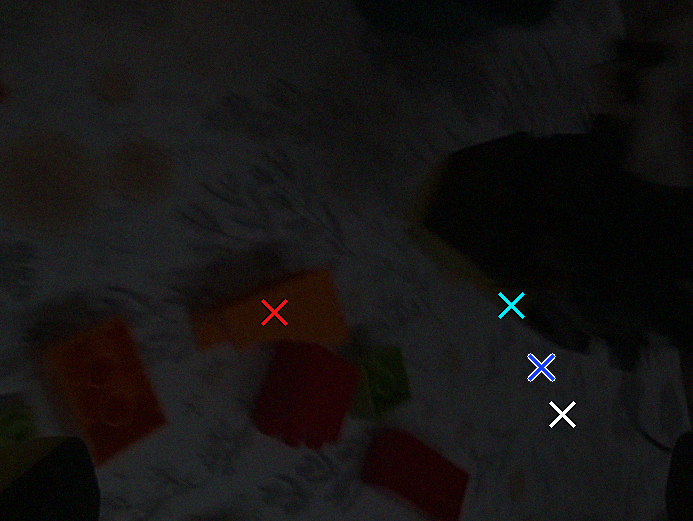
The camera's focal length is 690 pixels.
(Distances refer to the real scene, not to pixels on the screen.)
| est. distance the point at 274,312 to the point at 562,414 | 305 millimeters |
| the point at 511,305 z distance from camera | 306 millimeters |
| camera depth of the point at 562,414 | 521 millimeters |
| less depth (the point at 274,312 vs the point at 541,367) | the point at 274,312 |
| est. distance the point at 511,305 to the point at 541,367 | 223 millimeters |
